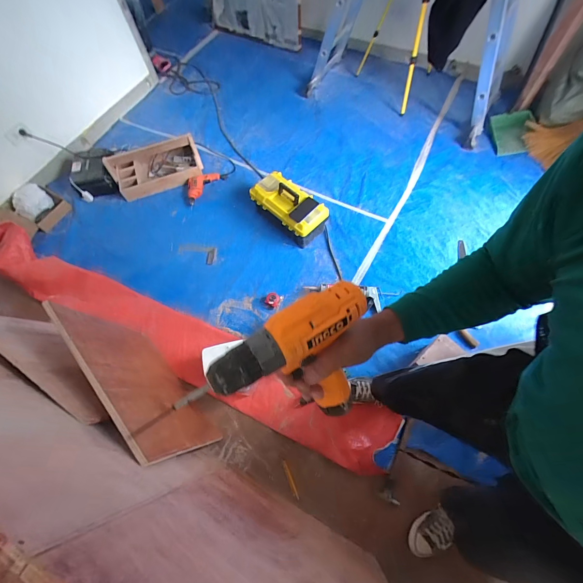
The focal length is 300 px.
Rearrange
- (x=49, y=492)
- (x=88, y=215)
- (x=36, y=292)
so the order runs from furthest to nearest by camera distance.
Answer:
(x=88, y=215) > (x=36, y=292) > (x=49, y=492)

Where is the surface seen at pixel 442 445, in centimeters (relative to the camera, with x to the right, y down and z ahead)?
(56.8, 58.1, 113.8)

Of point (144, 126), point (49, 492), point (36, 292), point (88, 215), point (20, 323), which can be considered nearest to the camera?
point (49, 492)

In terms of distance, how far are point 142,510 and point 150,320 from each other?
0.966 m

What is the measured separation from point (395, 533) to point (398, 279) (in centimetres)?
100.0

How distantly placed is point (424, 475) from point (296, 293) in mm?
894

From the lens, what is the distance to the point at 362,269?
4.891 feet

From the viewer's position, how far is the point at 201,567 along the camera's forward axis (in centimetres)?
48.6

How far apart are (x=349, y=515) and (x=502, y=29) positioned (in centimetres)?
207.9

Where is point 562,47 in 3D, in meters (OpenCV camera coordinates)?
(1.308, -1.180, 1.455)

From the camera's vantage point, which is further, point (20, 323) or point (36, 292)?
point (36, 292)

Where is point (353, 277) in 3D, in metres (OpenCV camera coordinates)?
(0.305, -0.068, 1.482)

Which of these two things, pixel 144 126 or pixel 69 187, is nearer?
pixel 69 187

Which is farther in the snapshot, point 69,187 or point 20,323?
point 69,187

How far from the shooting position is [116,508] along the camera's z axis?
51.4 centimetres

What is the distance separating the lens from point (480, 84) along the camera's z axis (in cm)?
146.9

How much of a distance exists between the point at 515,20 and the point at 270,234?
1477 millimetres

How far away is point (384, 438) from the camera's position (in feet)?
3.905

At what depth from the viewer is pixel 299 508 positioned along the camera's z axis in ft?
3.552

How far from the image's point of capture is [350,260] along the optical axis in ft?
5.004

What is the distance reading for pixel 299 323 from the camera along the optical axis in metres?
0.304

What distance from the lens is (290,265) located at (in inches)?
61.28

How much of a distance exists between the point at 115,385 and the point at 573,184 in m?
1.034
